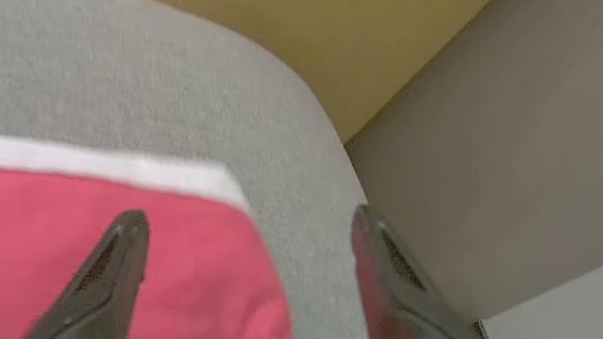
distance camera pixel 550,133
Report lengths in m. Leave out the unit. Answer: 0.464
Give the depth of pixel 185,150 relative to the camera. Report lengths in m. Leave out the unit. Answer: 0.254
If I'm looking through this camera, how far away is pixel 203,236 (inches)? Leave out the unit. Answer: 7.1
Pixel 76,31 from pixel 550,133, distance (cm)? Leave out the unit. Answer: 39.2
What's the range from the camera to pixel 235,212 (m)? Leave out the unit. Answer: 0.198
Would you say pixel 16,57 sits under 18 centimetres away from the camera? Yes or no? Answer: No.
